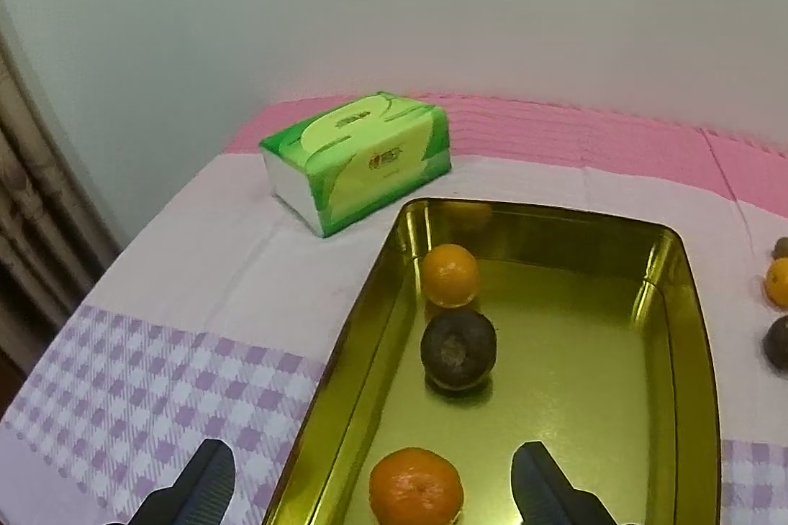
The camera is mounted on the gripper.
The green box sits 30.7 cm from the camera.
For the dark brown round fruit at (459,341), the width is 3.9 cm.
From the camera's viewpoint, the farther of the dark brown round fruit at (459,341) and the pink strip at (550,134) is the pink strip.
